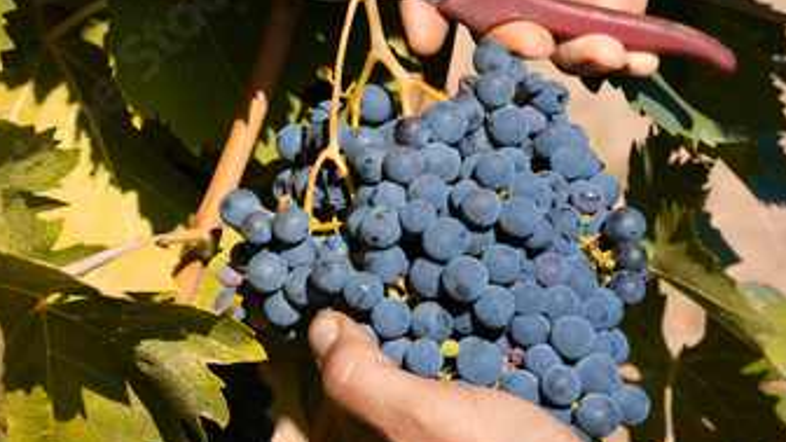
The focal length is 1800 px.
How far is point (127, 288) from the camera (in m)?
0.666
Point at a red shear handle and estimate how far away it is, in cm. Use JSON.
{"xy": [576, 19], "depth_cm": 77.8}
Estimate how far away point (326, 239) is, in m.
0.703
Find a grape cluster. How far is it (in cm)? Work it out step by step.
Position in the image: (459, 244)
Endpoints: (235, 192), (623, 314)
Size in the image = √((623 − 235)² + (314 − 192)²) = 407 px
Actual size ≈ 15.7 cm
Distance = focal length × actual size ÷ size in the image = 1800 × 15.7 ÷ 407 = 69.4 cm
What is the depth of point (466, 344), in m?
0.691
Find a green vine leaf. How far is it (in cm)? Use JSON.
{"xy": [76, 394], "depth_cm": 68.8}
